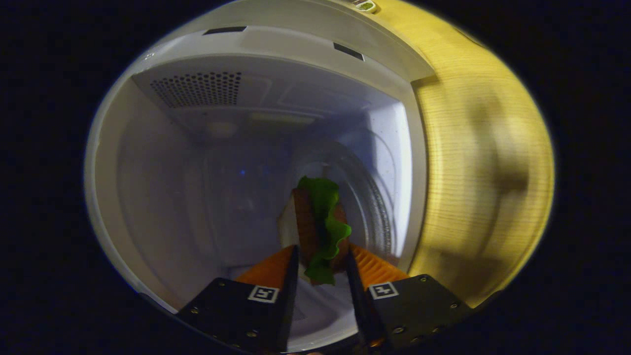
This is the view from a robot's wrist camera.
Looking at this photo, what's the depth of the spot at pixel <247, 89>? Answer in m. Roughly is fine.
0.07 meters
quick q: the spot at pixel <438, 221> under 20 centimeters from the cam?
yes
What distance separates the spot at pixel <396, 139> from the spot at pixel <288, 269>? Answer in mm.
131 millimeters
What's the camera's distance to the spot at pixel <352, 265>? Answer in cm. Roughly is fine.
10 centimeters
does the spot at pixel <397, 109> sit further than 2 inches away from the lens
yes
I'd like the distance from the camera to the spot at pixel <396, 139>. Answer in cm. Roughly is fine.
10 centimeters
